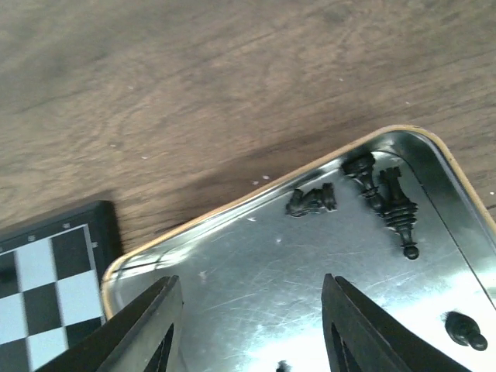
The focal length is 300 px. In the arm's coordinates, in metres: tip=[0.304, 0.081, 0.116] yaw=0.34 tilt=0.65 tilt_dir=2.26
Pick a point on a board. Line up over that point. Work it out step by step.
Board: pixel (56, 257)
Where the gripper would land: (290, 266)
Offset right in the picture ≈ -0.166 m
Offset up in the picture ≈ 0.002 m
Picture right, in the arm's axes = (cos(yaw), sin(yaw)) = (cos(0.34), sin(0.34)) = (0.943, 0.333)
Picture up, in the arm's axes = (-sin(yaw), cos(yaw)) = (-0.333, 0.943)
Move = offset right × picture right + offset up × picture up = -0.166 × (0.943, 0.333) + 0.002 × (-0.333, 0.943) = (-0.157, -0.053) m
Target = tip + move = (0.304, 0.081) + (-0.157, -0.053) = (0.147, 0.028) m
Distance to move = √((-0.157)² + (-0.053)²) = 0.166 m
Lined up already (within 0.02 m)? 0.166 ≥ 0.02, so no
